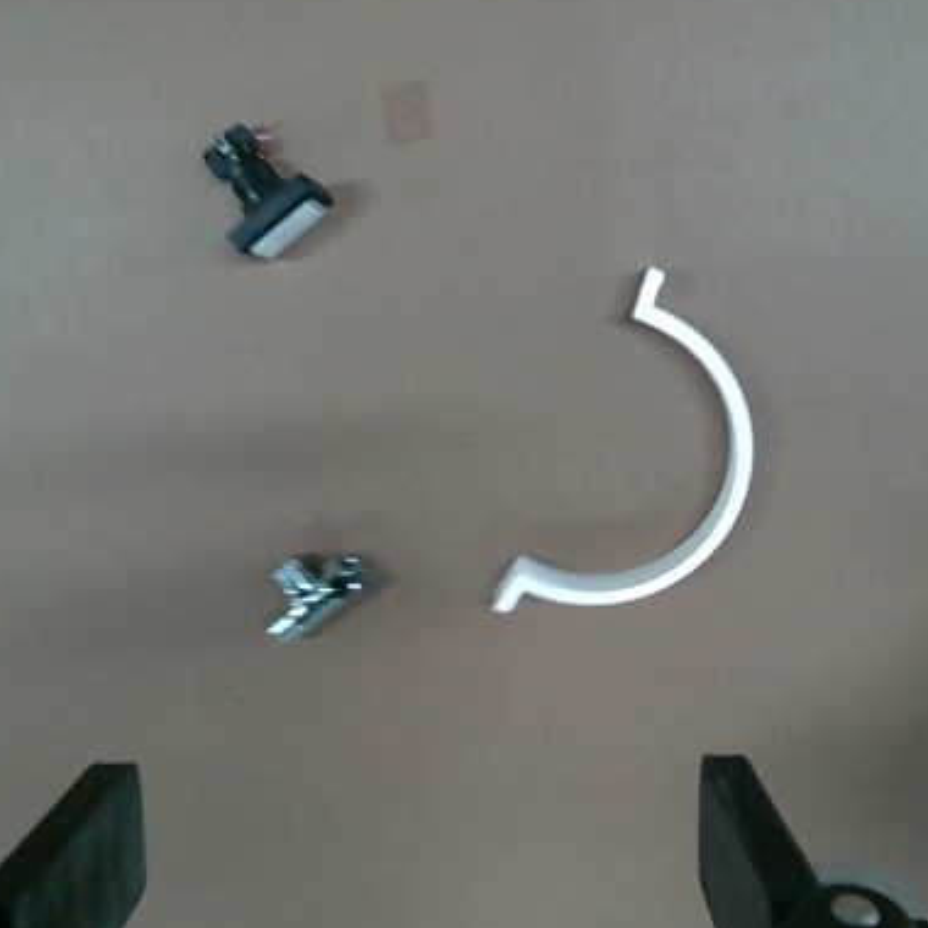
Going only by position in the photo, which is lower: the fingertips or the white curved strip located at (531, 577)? the fingertips
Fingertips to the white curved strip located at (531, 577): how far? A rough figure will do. 334 mm
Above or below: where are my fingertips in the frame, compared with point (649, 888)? above
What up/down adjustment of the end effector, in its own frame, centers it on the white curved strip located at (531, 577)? 47 mm down
